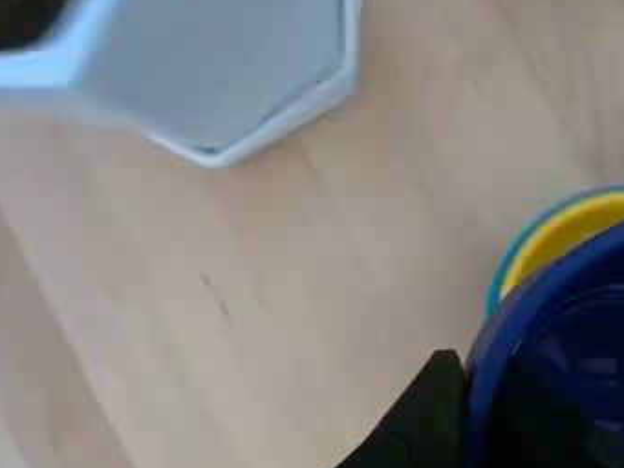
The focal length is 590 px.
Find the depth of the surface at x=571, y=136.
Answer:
Somewhere near 22.4 cm.
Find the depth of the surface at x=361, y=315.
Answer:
Somewhere near 24.8 cm.
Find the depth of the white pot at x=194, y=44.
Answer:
Somewhere near 16.0 cm.
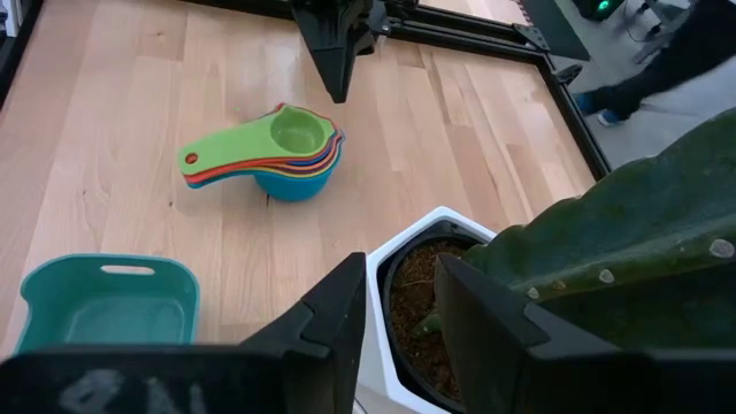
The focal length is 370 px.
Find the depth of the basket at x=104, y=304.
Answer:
Somewhere near 28.3 cm.
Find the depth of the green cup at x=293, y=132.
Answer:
Somewhere near 34.5 cm.
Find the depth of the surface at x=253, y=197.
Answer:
Somewhere near 37.1 cm.
